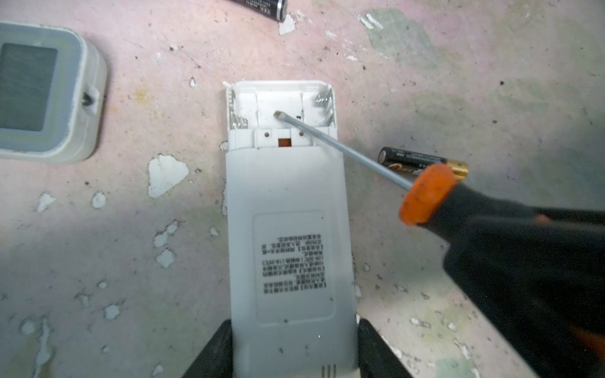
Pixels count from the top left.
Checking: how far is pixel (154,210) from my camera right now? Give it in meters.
0.096
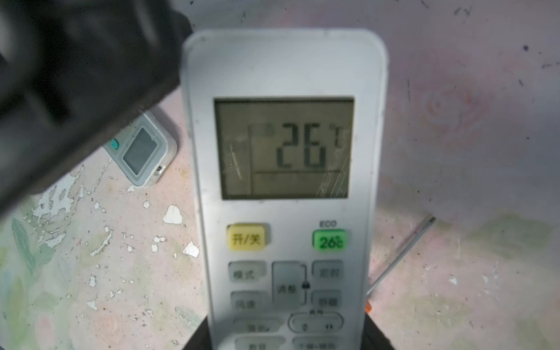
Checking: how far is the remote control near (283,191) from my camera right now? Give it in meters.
0.059
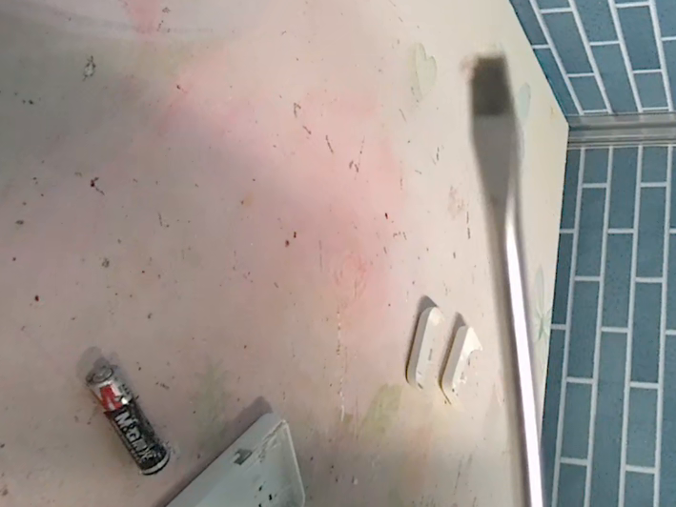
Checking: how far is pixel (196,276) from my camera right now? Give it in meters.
0.298
